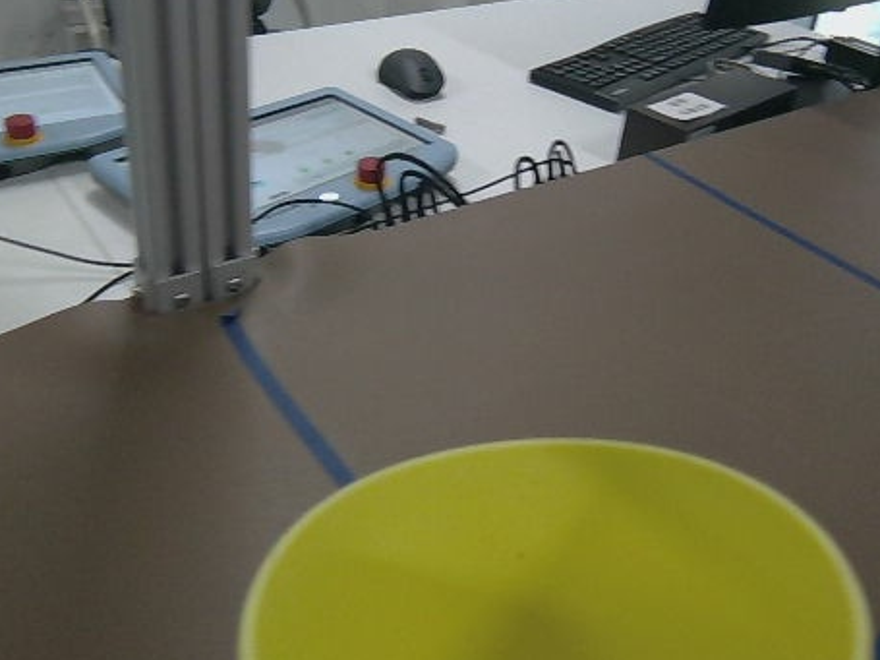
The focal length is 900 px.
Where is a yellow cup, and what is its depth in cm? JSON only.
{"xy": [569, 585], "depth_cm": 14.0}
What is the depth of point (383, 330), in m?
0.533
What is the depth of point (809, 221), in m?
0.692
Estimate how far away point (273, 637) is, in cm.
11.3
